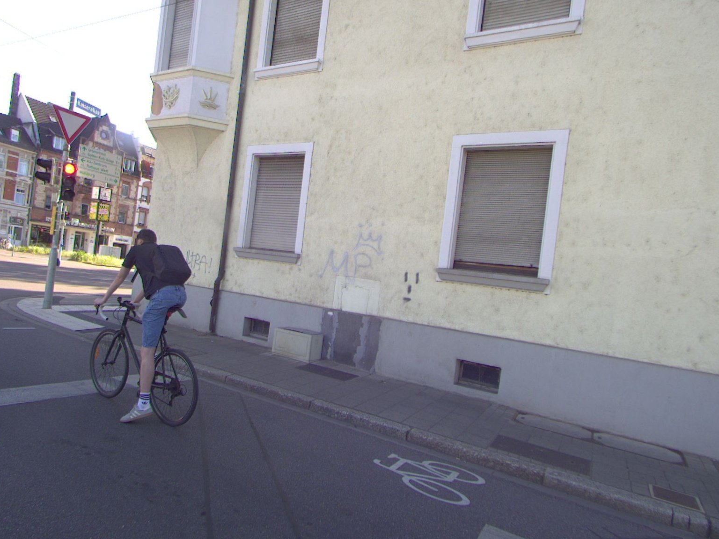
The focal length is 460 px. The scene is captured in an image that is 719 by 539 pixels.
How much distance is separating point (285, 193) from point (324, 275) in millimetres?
1807

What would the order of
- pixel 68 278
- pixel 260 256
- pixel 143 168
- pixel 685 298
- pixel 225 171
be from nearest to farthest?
pixel 685 298
pixel 260 256
pixel 225 171
pixel 68 278
pixel 143 168

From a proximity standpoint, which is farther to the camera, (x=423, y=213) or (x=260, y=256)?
(x=260, y=256)

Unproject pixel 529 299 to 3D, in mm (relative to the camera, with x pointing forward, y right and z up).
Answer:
(6368, 2272, -385)

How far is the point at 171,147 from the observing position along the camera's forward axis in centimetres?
964

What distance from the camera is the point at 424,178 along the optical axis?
7.14 m

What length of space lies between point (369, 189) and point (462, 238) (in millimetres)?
1695

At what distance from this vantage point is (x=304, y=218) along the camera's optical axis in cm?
810

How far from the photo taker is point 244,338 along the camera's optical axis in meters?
8.46

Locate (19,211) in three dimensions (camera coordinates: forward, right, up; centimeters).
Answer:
(5086, -3930, 651)

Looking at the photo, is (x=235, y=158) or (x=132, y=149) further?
(x=132, y=149)

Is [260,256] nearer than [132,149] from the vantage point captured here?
Yes

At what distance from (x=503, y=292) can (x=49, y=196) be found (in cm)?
6255

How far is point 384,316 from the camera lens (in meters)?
7.30

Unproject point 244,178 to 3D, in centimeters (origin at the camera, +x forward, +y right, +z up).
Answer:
(884, -223, 169)

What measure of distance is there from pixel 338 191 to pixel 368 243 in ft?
3.40

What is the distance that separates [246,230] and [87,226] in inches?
2271

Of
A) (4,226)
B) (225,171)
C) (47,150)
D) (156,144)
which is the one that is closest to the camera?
(225,171)

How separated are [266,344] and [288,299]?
91 cm

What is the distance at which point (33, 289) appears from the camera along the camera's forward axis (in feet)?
43.1

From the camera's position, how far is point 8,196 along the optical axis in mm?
49923

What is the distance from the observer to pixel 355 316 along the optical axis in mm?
7469

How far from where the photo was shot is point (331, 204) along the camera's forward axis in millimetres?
7879
